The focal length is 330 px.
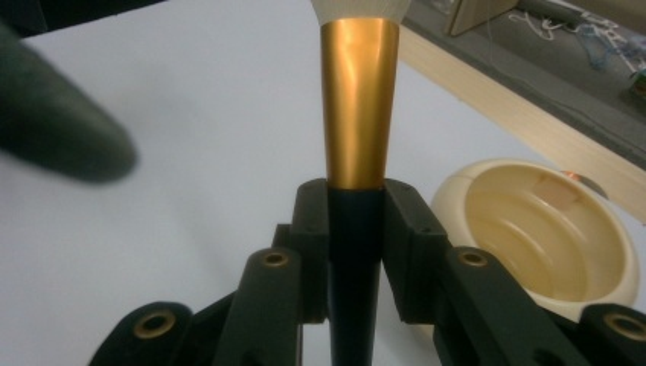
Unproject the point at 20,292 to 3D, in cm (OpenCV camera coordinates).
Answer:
(-21.7, 7.9, 23.7)

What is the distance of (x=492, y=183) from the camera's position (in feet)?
0.672

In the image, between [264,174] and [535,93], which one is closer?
[264,174]

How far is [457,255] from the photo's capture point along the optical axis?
7.0cm

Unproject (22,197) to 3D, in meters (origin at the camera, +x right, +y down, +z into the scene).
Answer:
(-0.258, 0.013, 0.283)

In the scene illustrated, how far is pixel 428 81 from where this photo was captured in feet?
1.306

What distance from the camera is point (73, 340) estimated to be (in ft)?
0.721

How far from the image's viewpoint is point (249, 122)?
34.5 cm

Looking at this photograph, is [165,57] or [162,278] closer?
[162,278]

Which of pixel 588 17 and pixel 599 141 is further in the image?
pixel 588 17

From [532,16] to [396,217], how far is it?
243.7cm

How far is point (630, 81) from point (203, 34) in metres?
2.058

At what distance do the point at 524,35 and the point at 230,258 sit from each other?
2145 mm

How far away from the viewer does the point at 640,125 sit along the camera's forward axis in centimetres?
144.5

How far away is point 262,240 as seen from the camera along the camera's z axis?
0.268m

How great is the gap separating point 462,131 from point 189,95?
11.78 inches

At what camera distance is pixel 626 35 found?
1.826m

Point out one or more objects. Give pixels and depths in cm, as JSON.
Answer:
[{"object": "brush", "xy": [360, 107], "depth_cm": 7.8}]
